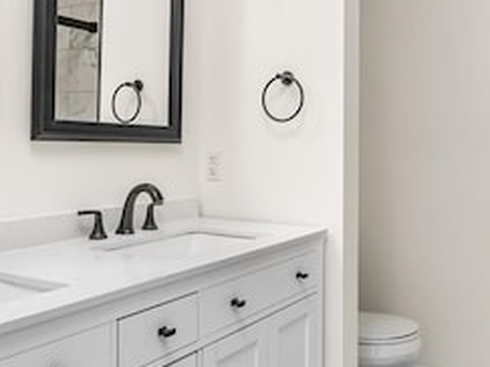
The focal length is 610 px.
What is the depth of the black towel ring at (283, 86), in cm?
197.1
